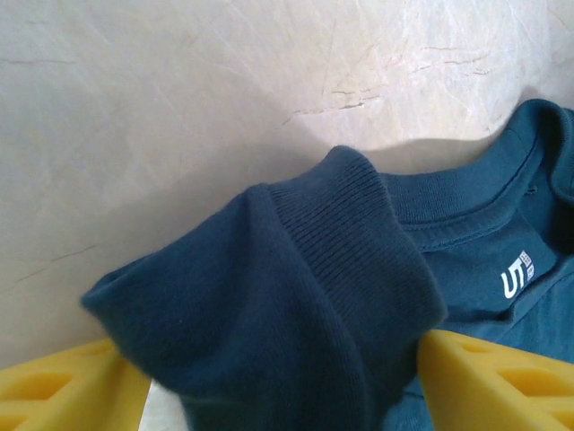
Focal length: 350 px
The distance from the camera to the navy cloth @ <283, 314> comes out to three inches.
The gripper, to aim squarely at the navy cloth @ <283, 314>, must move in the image up.
